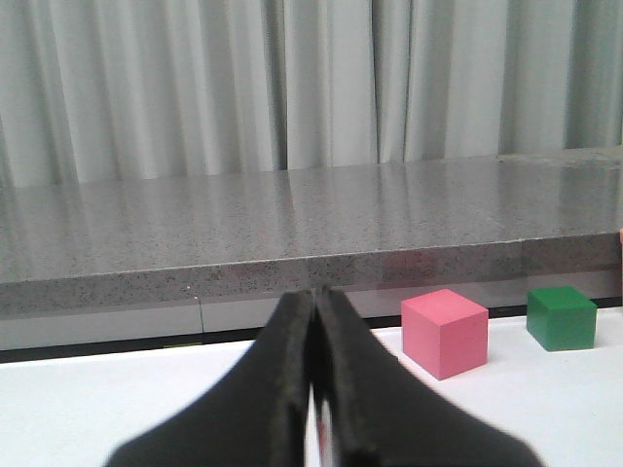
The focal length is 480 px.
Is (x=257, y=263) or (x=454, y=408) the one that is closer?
(x=454, y=408)

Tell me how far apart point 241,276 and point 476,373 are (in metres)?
0.261

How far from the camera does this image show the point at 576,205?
666mm

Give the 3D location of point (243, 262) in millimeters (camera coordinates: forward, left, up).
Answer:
(531, 76, -56)

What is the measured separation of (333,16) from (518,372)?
86.2 centimetres

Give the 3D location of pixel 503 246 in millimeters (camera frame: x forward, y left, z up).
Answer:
(541, -216, -39)

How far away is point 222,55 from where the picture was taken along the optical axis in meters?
1.106

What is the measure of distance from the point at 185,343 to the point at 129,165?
721 millimetres

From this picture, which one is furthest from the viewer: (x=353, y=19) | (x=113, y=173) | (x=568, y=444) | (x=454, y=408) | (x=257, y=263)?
(x=113, y=173)

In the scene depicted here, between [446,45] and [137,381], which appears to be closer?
[137,381]

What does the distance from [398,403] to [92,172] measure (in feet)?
3.934

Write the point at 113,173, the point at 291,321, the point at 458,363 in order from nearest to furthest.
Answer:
the point at 291,321
the point at 458,363
the point at 113,173

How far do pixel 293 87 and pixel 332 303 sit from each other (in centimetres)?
104.5

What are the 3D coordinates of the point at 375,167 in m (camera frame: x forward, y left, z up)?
(1.093, -0.144, 0.101)

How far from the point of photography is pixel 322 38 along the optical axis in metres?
1.098

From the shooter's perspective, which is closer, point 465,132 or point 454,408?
point 454,408

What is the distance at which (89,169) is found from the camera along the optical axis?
113.3cm

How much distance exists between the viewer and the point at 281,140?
3.824 ft

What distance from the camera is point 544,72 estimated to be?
1.152 m

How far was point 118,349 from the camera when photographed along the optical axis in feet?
1.796

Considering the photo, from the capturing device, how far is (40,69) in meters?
1.104

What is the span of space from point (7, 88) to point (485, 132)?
110.9 centimetres

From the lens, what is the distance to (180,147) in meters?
1.168
